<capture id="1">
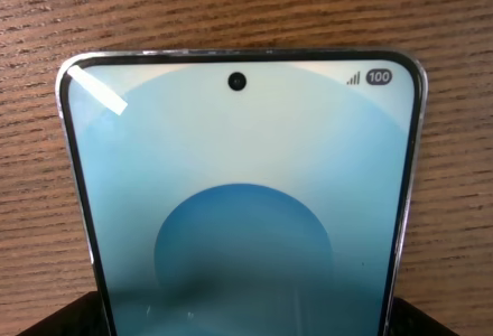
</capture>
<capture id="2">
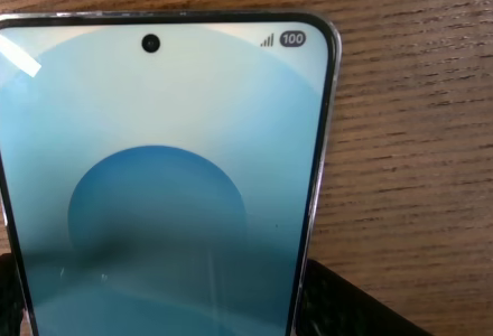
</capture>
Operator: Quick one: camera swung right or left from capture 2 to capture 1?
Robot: Left.
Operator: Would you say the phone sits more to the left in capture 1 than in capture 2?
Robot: No.
